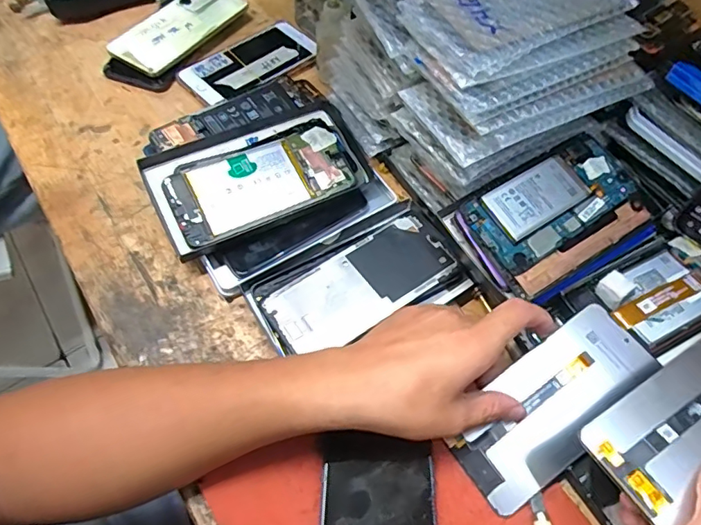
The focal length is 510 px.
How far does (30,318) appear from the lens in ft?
3.273

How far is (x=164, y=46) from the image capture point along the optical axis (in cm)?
54.4

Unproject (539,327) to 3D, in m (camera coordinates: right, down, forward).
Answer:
(0.133, 0.045, 0.358)

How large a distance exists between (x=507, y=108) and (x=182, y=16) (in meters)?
0.396

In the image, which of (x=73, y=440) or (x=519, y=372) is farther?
(x=519, y=372)

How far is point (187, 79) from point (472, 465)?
1.501ft

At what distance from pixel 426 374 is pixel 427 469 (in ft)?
0.256

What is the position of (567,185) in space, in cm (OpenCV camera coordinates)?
(17.9, -6.4, 41.3)

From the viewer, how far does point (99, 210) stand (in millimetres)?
448

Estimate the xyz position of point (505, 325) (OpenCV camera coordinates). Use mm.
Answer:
(102, 41, 336)

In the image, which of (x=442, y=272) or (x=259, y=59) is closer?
(x=442, y=272)

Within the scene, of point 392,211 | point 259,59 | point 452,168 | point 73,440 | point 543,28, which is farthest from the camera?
point 259,59

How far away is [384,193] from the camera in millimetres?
473

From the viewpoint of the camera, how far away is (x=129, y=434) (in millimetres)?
309

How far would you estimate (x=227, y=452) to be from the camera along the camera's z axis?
32.3cm

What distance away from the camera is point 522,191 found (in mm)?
405

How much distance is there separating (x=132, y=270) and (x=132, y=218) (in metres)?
0.053

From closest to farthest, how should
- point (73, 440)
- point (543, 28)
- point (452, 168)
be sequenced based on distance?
1. point (73, 440)
2. point (543, 28)
3. point (452, 168)

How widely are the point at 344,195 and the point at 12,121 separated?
0.330 metres

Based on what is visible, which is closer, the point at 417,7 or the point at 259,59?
the point at 417,7

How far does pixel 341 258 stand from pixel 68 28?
0.429m

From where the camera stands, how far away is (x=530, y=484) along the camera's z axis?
1.181 feet

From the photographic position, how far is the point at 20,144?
0.468 metres
